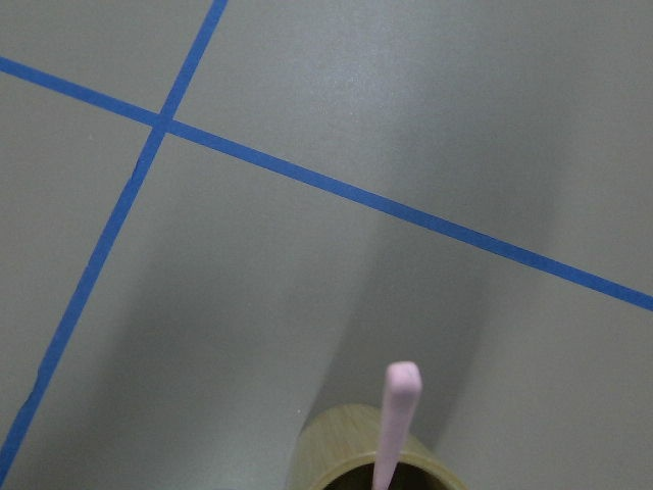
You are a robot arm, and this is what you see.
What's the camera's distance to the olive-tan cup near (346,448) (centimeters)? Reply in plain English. It's 19.5 cm away.
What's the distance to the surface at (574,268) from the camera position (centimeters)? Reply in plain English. Its depth is about 32.8 cm.
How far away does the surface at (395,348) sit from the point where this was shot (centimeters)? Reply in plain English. 31.3 cm, roughly.
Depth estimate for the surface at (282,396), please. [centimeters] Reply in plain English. The camera is 30.4 cm from the surface at (282,396).
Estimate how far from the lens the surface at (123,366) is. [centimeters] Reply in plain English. I'd estimate 30.2 cm.
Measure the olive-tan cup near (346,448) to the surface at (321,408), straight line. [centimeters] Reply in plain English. Estimated: 11.1 cm.
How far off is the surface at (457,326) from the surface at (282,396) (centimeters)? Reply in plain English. I'd say 12.5 cm.
